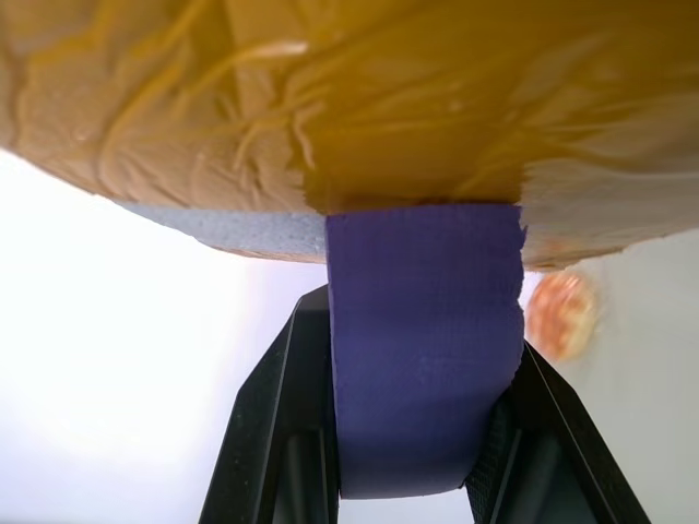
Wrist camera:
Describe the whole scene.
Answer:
Two black gripper jaws reach in from the bottom, with a purple piece between them. Above them is a large object covered in wrinkled, shiny brown tape, with a bit of grey showing at its lower edge. The background is pale and bright, with a blurry orange and cream object on the right.
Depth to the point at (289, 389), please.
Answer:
around 62 mm
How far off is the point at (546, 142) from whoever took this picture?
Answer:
around 56 mm
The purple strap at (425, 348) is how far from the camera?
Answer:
around 60 mm
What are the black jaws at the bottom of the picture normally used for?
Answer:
They are used to grip and hold objects.
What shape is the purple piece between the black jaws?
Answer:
Roughly rectangular, with a curved bottom
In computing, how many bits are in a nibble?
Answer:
Four bits
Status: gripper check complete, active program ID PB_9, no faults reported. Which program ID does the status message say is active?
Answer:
The active program ID is PB_9.
